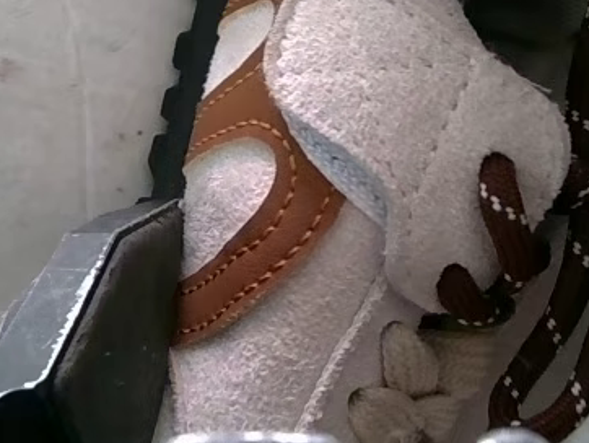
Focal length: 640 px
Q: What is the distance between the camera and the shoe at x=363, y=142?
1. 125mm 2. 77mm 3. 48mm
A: 2
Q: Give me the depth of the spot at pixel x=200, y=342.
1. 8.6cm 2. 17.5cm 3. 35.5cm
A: 1
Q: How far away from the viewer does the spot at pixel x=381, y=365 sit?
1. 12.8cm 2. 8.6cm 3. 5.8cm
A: 2
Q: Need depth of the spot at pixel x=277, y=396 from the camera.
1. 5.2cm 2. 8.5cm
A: 2
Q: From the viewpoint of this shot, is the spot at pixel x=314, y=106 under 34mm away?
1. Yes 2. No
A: 2
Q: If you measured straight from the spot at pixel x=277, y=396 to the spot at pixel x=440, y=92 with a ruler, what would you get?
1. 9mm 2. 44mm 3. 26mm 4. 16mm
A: 2
